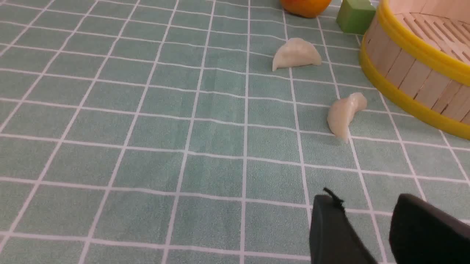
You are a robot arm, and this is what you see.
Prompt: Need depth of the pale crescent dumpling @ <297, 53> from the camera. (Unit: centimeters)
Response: 36.0

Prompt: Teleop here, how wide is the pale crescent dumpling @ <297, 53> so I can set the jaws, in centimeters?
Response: 3.1

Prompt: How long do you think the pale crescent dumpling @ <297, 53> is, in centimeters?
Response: 4.9

